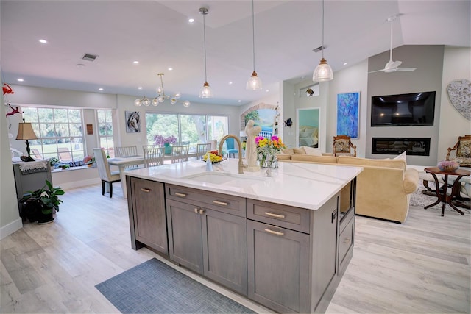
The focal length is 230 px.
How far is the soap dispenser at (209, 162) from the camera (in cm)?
285.9
